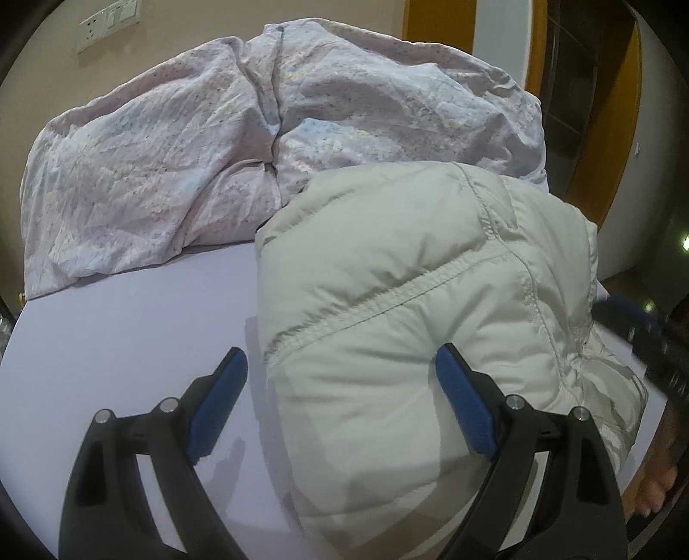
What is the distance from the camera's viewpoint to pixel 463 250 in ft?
0.407

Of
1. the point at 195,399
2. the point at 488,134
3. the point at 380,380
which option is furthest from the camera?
the point at 488,134

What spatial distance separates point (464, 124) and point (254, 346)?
1.347 ft

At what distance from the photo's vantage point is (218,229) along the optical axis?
334 mm

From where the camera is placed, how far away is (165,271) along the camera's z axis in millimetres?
299

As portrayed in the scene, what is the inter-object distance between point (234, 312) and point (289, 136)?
10.15 inches

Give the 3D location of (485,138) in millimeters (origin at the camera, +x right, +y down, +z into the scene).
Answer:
(236, -235, 345)

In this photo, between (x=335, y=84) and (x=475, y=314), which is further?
(x=335, y=84)

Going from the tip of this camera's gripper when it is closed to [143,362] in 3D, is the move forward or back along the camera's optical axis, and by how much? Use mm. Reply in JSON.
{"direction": "forward", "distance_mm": 54}

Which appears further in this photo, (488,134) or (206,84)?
(488,134)

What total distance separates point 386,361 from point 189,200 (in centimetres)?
32.3

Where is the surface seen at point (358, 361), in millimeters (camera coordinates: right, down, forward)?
(7, 34, 108)

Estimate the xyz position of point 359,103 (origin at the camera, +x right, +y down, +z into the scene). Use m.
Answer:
(0.024, -0.256, 0.321)

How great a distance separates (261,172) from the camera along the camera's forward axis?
34.9cm

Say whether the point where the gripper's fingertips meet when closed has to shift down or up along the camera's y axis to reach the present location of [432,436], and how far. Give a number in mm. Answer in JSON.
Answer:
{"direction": "down", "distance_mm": 30}

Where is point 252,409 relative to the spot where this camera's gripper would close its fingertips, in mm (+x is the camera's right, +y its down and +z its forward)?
(-75, 73, 64)

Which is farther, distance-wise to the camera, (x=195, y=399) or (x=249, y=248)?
(x=249, y=248)

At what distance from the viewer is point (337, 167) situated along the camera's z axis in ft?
1.103

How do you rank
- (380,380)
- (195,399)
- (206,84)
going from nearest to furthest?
(195,399), (380,380), (206,84)

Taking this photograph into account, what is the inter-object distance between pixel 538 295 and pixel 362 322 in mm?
99

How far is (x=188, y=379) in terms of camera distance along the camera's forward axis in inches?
7.24

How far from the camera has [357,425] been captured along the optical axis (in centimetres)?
9.9

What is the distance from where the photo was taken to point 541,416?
2.37 inches

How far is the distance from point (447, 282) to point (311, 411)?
3.35 inches

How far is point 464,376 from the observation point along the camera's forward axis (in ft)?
0.289

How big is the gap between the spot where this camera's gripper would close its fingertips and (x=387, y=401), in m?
0.037

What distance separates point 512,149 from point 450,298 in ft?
1.425
